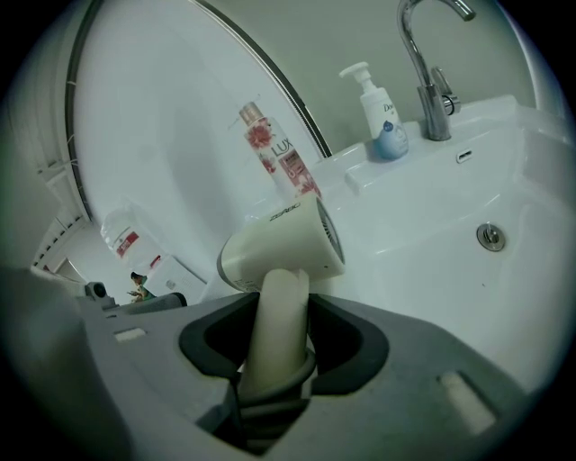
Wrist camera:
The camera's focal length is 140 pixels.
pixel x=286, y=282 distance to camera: 8.6 centimetres
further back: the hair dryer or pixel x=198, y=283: pixel x=198, y=283
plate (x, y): not visible
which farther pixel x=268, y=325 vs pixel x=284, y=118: pixel x=284, y=118
